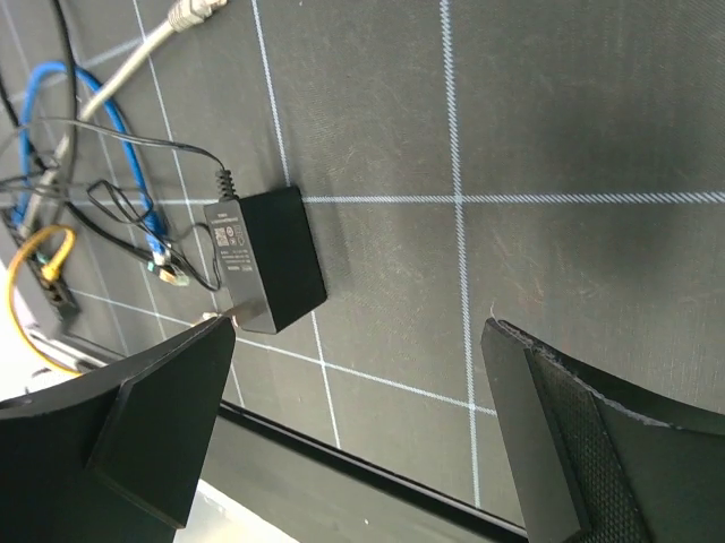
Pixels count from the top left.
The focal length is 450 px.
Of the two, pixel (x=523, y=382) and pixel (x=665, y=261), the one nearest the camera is pixel (x=523, y=382).
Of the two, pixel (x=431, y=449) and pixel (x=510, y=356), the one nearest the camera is pixel (x=510, y=356).
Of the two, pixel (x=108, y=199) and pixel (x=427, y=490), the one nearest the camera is pixel (x=427, y=490).
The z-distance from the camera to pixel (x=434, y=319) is 0.228 meters.
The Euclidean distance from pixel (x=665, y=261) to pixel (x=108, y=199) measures 0.429 meters.
